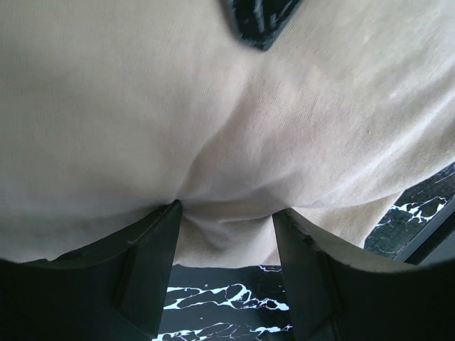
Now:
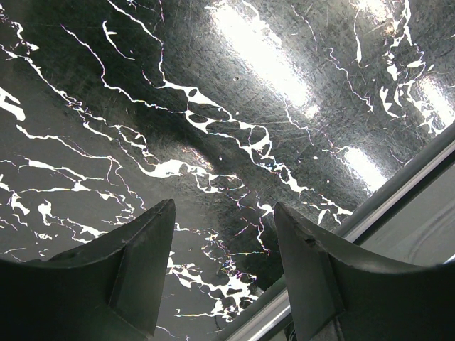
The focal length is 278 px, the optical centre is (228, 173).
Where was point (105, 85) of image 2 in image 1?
hidden
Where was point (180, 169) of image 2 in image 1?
[163, 338]
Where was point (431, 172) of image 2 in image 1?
[426, 245]
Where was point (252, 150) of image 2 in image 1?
[232, 302]
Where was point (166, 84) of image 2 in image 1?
hidden
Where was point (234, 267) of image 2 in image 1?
out of view
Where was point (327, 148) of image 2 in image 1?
hidden
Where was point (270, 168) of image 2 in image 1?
[255, 306]
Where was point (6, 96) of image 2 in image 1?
out of view
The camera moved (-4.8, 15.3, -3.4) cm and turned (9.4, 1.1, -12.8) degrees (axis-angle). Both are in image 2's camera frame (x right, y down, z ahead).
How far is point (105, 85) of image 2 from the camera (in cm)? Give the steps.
In image 1: hidden, so can't triangulate
Depth ≈ 19.1 cm
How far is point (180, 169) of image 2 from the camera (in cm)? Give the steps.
In image 1: (163, 338)
Lens distortion: small
Corrected for the turn = (163, 338) rotated by (-9.4, -1.1, 12.8) degrees = (104, 385)
Parallax in y = 385 − 169 = 216 px
Pixels from centre = 385 − 173 = 212 px
Depth = (focal length × move down − pixels from centre × move ahead) / parallax = (278 × 15.3 − 212 × (-3.4)) / 216 = (4253.4 − (-720.8)) / 216 = 4974.2 / 216 = 23.0 cm
